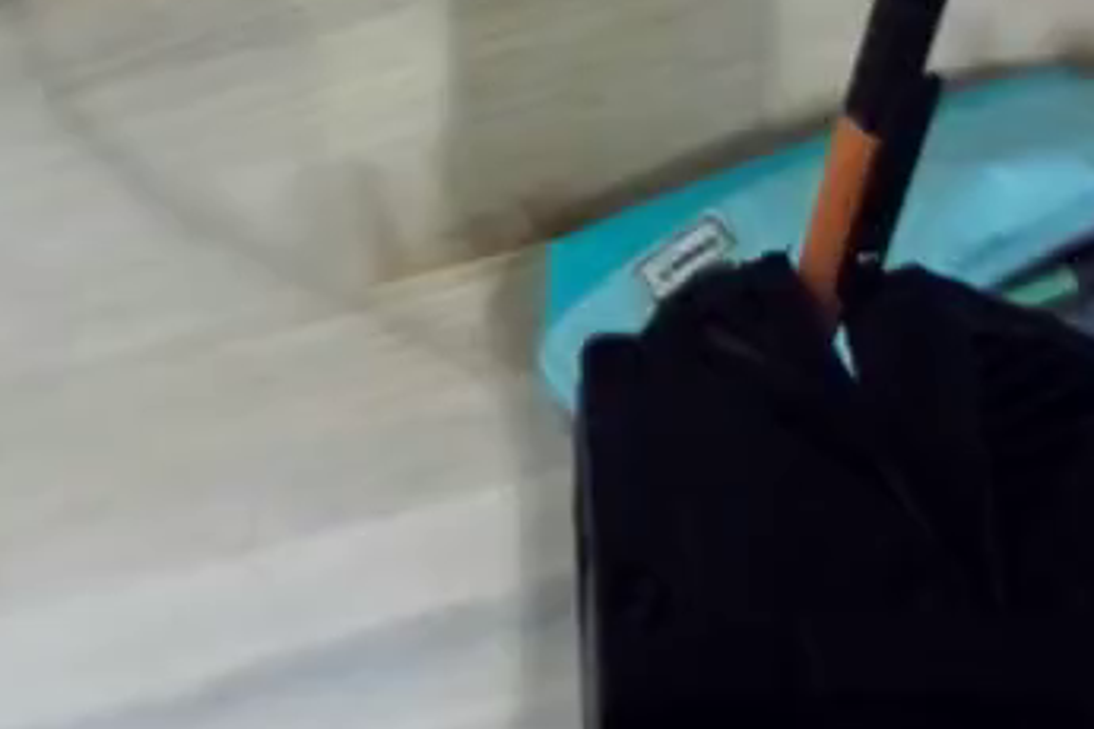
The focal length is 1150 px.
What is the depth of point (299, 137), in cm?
39.7
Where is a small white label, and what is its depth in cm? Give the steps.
Position in the image: (708, 239)
Opposite edges: (646, 284), (727, 230)
Size in pixels = √((727 - 646)² + (284 - 230)²) = 97 px
Real size ≈ 3.2 cm
Distance = focal length · real size / size in pixels = 1150 · 3.2 / 97 = 37.9 cm
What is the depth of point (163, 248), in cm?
40.1
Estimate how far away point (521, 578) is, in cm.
45.6
